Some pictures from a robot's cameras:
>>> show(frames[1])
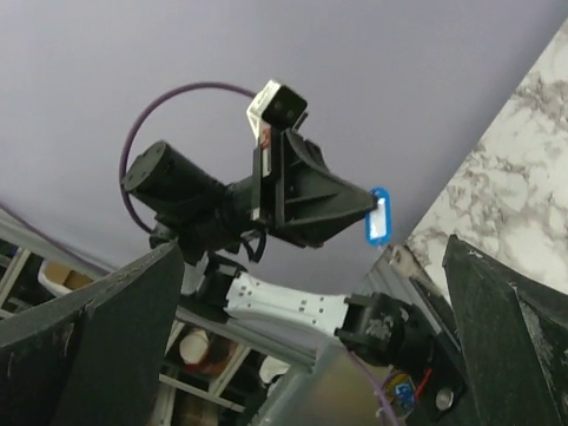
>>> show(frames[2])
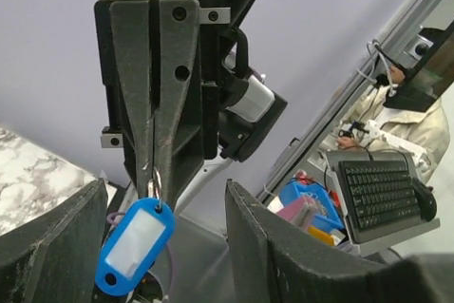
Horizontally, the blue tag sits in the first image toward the right.
